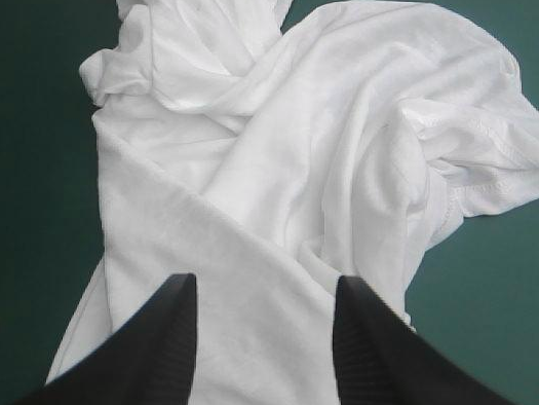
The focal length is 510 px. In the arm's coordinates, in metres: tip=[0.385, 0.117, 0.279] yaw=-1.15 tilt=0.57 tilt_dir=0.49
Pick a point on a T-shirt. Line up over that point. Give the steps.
T-shirt: pixel (271, 140)
Spot straight below the gripper: (272, 294)
Gap right in the picture ~ -0.003 m
Gap up in the picture ~ 0.094 m
Picture right, in the arm's axes = (cos(yaw), sin(yaw)) = (cos(-1.15), sin(-1.15)) = (0.408, -0.913)
Picture up, in the arm's axes = (-sin(yaw), cos(yaw)) = (0.913, 0.408)
Move = gap right * picture right + gap up * picture up = -0.003 * (0.408, -0.913) + 0.094 * (0.913, 0.408) = (0.085, 0.041) m
Goal = tip + move = (0.385, 0.117) + (0.085, 0.041) = (0.470, 0.158) m
Distance to move = sqrt(0.085**2 + 0.041**2) = 0.094 m
Lined up to begin with (within 0.02 m)? 0.094 >= 0.02, so no
